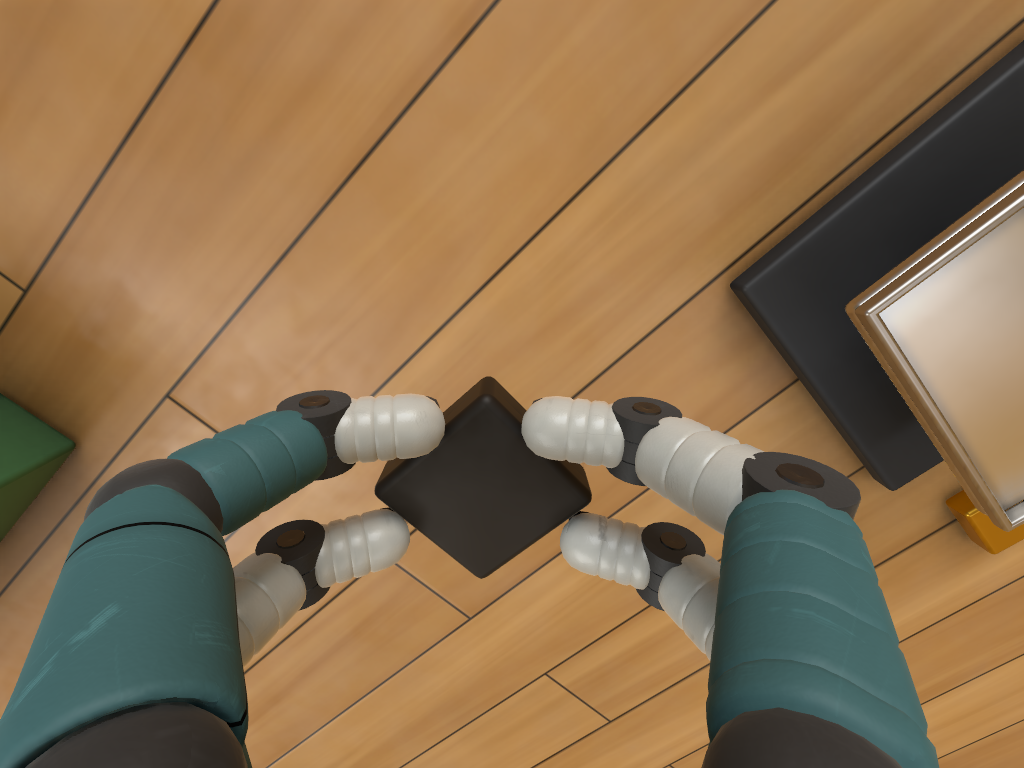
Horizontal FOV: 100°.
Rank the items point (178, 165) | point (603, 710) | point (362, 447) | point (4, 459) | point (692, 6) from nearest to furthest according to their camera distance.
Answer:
point (362, 447)
point (692, 6)
point (178, 165)
point (4, 459)
point (603, 710)

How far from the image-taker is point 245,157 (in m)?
0.226

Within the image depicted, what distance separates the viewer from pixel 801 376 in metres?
0.264

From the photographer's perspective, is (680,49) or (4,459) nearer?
(680,49)

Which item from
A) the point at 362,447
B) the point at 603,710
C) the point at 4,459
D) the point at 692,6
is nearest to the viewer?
the point at 362,447

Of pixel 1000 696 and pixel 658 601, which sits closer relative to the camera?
pixel 658 601

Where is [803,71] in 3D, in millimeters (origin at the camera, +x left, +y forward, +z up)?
(-145, 215, 156)

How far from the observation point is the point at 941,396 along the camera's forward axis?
0.202 meters

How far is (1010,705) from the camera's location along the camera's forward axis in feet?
1.298

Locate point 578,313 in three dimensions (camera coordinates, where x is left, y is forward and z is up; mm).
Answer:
(-40, 258, 42)

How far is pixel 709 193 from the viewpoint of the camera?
235mm

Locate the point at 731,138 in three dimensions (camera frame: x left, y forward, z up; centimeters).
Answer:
(-11.5, 22.6, 12.8)

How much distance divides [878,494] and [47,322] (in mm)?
551

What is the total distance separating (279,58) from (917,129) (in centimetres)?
32.3

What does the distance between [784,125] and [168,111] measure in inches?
12.37

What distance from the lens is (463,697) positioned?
381 mm

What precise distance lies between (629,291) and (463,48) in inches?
5.88

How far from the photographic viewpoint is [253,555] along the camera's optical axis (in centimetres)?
10.6

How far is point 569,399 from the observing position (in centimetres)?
10.8

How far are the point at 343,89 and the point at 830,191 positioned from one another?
0.262m

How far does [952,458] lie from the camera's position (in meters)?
0.210

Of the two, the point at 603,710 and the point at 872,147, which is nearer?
the point at 872,147

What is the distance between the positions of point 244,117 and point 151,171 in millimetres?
59
